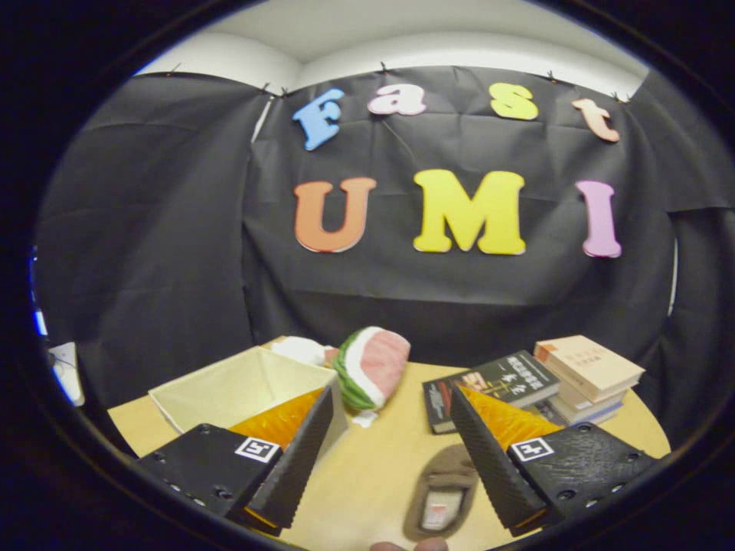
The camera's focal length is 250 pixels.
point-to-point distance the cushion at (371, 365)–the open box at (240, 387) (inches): 10.6
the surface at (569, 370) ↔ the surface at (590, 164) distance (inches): 31.9
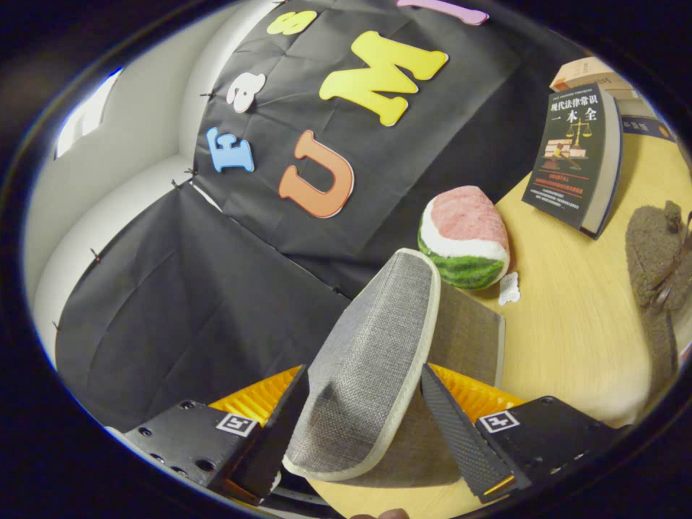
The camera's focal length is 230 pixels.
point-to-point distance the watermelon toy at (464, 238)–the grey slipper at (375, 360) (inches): 9.9
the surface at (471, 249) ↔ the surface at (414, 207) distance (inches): 17.8
